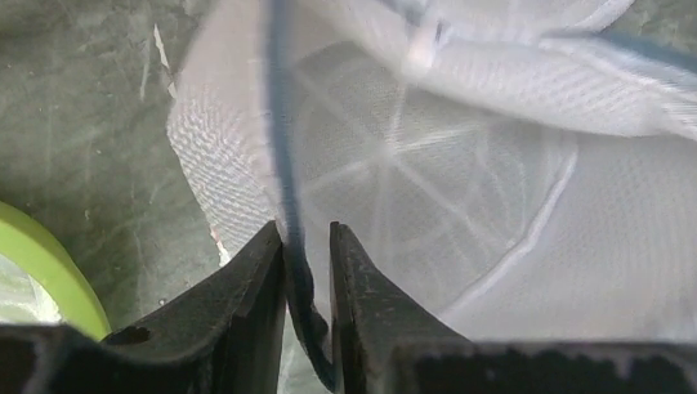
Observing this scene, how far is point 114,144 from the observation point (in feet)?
0.740

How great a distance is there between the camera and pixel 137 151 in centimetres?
22.8

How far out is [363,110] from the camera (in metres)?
0.252

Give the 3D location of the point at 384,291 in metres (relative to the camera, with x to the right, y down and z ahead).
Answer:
(0.006, 0.016, 0.097)

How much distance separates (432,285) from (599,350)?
252 millimetres

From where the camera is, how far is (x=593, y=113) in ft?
0.888

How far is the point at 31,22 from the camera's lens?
0.206 meters

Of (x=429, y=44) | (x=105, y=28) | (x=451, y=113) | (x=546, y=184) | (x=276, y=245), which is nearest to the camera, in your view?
(x=276, y=245)

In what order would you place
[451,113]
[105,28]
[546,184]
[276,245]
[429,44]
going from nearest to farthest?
[276,245] → [105,28] → [429,44] → [451,113] → [546,184]

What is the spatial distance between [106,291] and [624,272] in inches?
10.45

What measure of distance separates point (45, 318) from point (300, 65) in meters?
0.143

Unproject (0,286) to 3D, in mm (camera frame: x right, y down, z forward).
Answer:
(-124, 32, 195)

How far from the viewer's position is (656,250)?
312 millimetres

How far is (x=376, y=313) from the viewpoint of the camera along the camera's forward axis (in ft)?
0.284

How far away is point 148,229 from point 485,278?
0.167 metres

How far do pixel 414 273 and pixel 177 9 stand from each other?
0.164 m

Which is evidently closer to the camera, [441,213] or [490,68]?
[490,68]

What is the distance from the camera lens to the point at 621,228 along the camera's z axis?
0.307 m

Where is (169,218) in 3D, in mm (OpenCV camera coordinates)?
(-77, 9, 239)

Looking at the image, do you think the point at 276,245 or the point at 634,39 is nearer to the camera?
the point at 276,245

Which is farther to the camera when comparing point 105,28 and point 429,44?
point 429,44

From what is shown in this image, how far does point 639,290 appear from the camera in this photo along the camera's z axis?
0.312 m

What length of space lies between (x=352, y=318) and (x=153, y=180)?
0.172 meters
